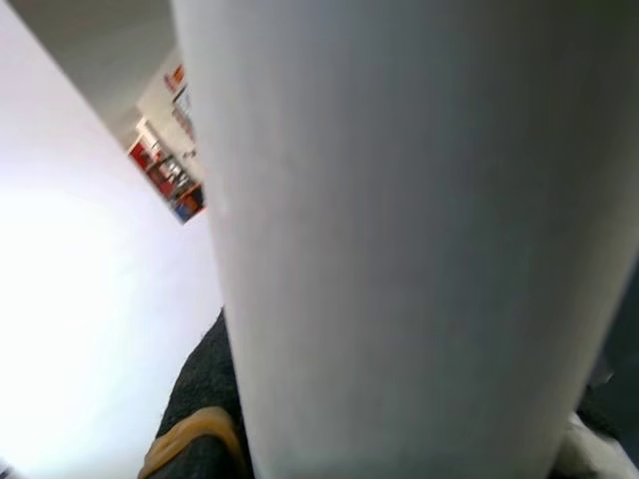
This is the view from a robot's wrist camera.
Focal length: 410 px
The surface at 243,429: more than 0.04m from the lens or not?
yes
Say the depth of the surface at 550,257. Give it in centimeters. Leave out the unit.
4.6
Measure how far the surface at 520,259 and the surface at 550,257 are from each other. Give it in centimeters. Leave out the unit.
0.4
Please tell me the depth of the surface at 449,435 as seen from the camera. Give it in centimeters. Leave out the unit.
6.0
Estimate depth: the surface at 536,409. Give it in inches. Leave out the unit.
2.4
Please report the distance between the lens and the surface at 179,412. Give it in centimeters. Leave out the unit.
6.4
